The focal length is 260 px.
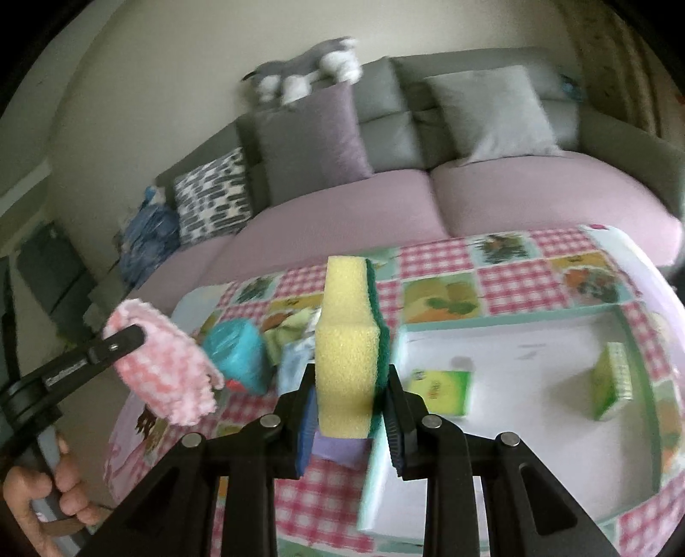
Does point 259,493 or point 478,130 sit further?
point 478,130

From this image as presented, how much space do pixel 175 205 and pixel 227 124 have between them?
559 millimetres

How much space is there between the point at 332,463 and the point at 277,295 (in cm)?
33.2

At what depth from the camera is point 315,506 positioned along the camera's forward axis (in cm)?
20.3

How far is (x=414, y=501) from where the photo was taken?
18.0 centimetres

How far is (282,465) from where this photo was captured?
0.06 m

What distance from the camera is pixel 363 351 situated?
96 millimetres

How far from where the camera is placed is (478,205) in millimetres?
508

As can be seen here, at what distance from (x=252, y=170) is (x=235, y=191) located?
0.15 metres

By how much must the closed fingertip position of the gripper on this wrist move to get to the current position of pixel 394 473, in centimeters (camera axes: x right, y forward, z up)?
(4.3, 7.8, -12.4)

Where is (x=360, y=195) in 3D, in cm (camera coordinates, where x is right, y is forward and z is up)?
(3.8, 73.6, 31.8)

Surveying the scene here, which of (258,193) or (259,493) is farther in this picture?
(258,193)

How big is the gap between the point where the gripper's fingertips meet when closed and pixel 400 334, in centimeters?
17.8

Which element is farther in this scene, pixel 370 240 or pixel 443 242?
pixel 370 240

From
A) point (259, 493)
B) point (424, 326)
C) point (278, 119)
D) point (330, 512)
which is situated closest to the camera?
point (259, 493)

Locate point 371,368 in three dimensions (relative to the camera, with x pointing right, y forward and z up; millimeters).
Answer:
(9, 98, -25)

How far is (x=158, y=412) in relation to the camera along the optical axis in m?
0.15

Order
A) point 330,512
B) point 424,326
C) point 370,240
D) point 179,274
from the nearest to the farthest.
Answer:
point 330,512
point 424,326
point 370,240
point 179,274

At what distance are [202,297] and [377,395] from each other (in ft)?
2.10

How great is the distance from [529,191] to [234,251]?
2.782ft

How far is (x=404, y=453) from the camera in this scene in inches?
2.62

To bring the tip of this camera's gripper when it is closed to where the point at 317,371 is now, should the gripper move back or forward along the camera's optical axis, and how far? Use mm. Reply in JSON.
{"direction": "back", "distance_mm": 29}

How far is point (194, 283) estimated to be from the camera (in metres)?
0.80

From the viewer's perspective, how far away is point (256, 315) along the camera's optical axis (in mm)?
471

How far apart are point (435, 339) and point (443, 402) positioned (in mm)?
92

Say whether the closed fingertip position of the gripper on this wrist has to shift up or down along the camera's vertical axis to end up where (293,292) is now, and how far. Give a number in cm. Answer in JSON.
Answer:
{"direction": "up", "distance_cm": 5.4}

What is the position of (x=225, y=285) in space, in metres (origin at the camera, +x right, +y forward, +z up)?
(-0.306, 0.612, 0.042)
